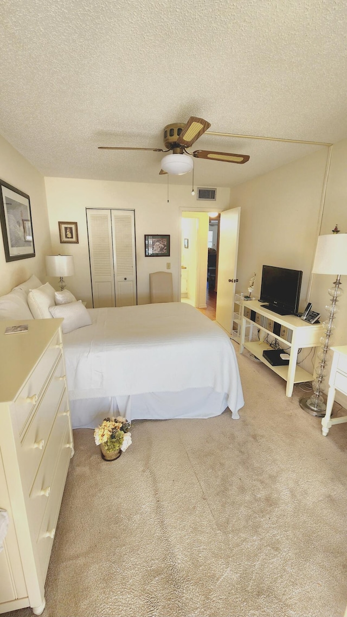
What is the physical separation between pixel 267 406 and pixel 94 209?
12.1 ft

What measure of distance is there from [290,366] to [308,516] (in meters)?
1.33

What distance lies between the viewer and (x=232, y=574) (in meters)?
1.19

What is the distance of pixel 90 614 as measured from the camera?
3.48 feet

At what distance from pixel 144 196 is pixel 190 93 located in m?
2.54

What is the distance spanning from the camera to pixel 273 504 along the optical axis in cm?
152

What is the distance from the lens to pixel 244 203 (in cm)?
406

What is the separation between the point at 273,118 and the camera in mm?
2025

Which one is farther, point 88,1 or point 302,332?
point 302,332

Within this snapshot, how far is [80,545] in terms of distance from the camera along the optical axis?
4.28 feet

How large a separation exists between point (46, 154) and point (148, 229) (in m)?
1.82

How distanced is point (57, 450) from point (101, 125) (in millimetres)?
2480

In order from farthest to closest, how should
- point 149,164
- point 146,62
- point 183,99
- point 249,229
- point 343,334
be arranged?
point 249,229 → point 149,164 → point 343,334 → point 183,99 → point 146,62

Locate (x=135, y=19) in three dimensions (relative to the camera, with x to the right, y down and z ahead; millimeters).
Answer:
(-173, -1329, 1156)

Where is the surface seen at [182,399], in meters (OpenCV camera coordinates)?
(0.08, 0.81, 2.24)

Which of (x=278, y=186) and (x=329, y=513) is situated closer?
(x=329, y=513)

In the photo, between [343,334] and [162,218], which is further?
[162,218]

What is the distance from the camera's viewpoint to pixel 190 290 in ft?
22.8

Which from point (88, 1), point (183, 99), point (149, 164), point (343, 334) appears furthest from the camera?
point (149, 164)

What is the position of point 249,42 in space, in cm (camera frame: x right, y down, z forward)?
(39, -136, 128)

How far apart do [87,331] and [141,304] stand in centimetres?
233

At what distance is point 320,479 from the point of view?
1.68 m

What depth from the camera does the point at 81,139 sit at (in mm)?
2430
